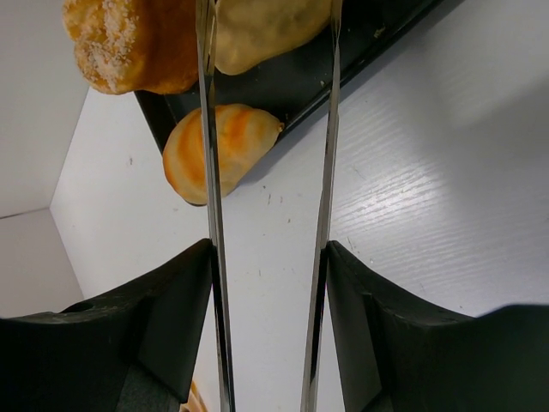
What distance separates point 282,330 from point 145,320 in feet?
0.89

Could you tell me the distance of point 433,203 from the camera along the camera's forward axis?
198mm

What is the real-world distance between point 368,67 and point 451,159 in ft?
0.24

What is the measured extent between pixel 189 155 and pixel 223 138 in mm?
37

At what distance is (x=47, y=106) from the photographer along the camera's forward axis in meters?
0.51

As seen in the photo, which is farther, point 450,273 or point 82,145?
point 82,145

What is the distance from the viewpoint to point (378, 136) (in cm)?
21.2

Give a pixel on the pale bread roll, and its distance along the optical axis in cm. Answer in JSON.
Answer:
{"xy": [267, 30], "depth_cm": 20.1}

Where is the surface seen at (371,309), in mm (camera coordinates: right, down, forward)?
(20, 24, 76)

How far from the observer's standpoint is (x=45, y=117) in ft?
1.75

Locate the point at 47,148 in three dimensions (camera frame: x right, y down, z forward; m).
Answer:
(-0.433, -0.102, 0.615)

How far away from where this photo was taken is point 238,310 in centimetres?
37.2

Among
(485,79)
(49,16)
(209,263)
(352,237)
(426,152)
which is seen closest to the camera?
(209,263)

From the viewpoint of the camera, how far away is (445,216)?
0.641ft

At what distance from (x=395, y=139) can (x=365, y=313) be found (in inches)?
5.99

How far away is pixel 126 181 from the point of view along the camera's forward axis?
501mm

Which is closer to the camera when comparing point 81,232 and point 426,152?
point 426,152

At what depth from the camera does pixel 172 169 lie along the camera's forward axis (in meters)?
0.27
